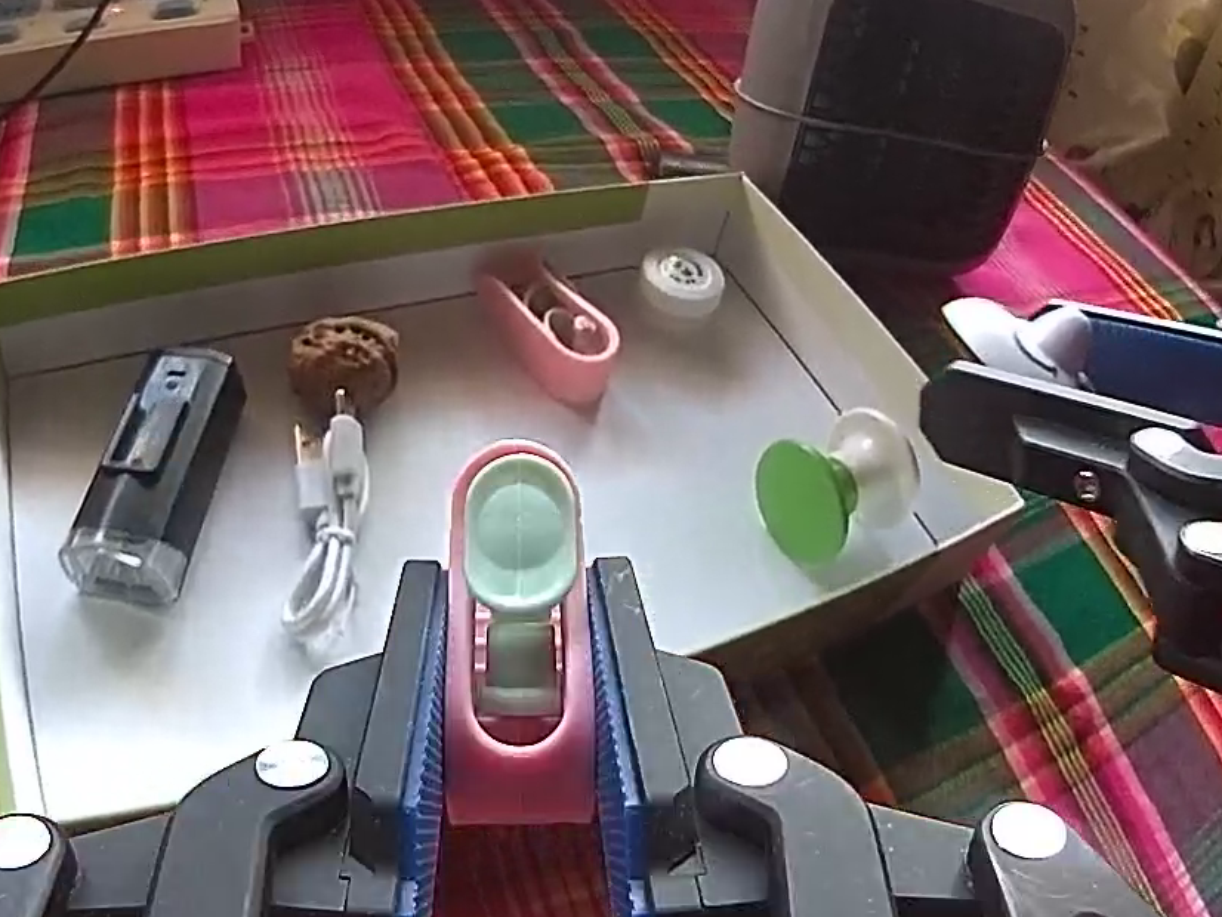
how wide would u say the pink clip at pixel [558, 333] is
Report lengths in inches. 1.0 in, roughly.
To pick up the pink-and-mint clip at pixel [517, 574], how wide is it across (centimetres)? Just about 1.7 cm.
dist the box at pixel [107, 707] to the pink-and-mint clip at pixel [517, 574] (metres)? Around 0.120 m.
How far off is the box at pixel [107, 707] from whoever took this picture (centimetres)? Somewhere near 17.3 cm.
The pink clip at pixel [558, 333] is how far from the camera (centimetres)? About 26.5 cm from the camera.
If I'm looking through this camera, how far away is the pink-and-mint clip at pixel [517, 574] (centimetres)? 10.8 cm from the camera.
